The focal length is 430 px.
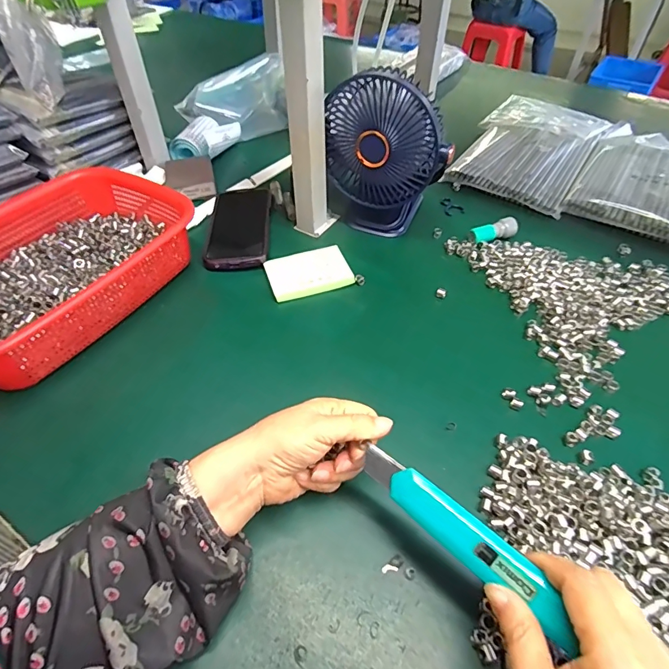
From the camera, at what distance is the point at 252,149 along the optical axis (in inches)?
31.28

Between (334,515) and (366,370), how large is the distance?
0.472ft

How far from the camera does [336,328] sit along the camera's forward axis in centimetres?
46.3

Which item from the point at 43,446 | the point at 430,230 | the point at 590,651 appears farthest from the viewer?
the point at 430,230

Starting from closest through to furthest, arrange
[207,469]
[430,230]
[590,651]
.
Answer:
[590,651] < [207,469] < [430,230]

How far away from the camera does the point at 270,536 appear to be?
31.9cm

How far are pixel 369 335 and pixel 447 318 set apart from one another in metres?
0.091

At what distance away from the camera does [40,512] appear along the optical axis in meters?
0.333

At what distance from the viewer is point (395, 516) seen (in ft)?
1.096

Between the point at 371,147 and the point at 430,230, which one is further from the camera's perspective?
the point at 430,230

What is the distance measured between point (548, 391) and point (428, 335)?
126mm

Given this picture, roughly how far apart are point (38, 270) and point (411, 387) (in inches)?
16.73

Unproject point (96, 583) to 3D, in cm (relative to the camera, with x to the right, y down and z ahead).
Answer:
(-13.6, 14.3, 24.6)

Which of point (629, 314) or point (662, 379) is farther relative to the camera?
point (629, 314)

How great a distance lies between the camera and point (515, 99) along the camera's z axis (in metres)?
0.836

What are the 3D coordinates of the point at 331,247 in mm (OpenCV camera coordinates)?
(-3, -109, 544)

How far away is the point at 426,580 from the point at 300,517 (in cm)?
10.0

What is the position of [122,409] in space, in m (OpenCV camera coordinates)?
(-0.193, 0.069, 0.393)

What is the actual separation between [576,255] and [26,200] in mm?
678

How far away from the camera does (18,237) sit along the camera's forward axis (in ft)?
1.689

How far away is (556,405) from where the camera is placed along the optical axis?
0.398 metres

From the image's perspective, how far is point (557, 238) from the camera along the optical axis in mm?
577

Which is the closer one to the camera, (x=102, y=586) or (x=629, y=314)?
(x=102, y=586)
